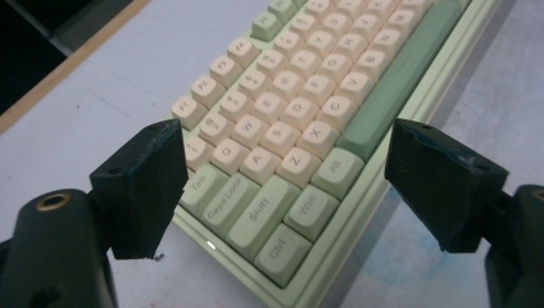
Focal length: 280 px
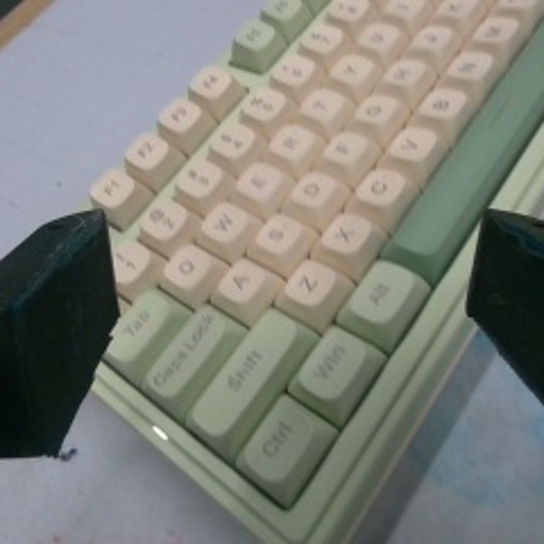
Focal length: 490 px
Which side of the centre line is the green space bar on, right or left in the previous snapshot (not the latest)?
Right

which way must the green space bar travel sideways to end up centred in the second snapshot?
Left

